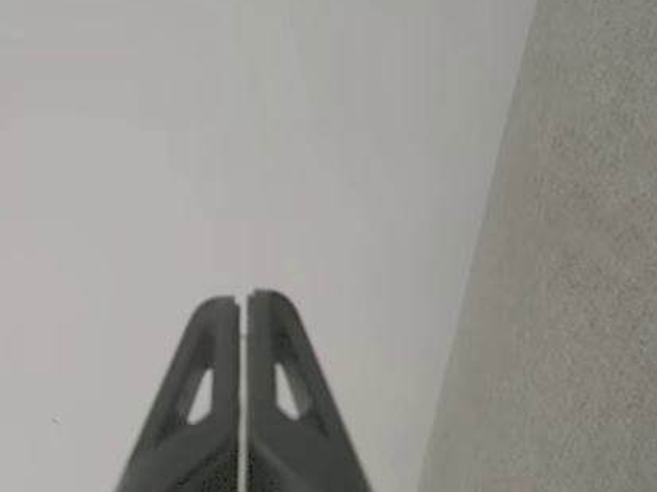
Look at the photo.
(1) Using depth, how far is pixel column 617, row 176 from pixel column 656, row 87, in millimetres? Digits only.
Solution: 38
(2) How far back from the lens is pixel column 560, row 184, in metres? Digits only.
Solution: 0.352
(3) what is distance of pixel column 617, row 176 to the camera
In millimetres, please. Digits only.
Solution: 300
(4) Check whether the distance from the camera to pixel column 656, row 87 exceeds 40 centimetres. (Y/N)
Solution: N
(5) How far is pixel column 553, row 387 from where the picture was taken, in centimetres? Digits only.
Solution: 34.9
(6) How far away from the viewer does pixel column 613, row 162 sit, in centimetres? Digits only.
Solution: 30.3
